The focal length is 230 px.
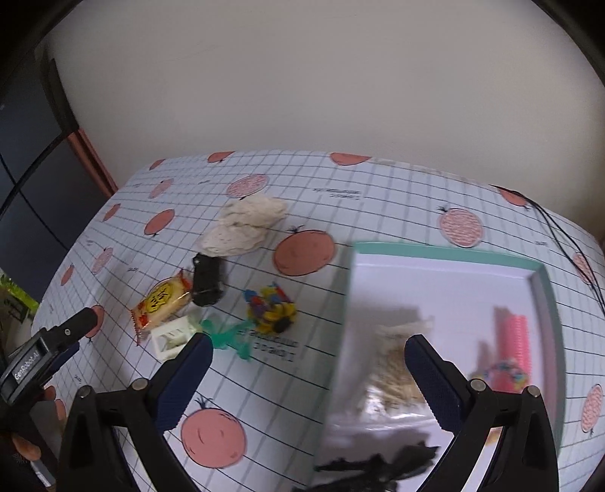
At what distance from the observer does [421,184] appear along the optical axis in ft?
0.958

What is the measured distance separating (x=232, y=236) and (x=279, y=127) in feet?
0.928

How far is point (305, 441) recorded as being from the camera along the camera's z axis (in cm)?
14.7

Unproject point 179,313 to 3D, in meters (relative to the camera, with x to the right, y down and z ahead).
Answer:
(-0.147, 0.054, 0.236)

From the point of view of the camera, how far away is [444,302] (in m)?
0.190

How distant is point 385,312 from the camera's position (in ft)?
0.646

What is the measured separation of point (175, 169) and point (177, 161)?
0.052m

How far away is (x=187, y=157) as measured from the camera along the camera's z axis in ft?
1.655

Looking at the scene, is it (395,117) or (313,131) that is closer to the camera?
(395,117)

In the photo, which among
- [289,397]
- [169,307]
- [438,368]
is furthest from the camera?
[169,307]

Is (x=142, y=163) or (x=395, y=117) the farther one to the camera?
(x=142, y=163)

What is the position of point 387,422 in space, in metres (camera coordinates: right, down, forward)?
(0.055, 0.106, 0.126)

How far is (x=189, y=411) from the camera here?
17.0 centimetres

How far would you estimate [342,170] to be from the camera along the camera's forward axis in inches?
13.21

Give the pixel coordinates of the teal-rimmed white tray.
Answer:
(545, 288)

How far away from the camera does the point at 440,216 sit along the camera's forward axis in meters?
0.253

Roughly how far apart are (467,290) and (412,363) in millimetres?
149

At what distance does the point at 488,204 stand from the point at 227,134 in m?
0.519
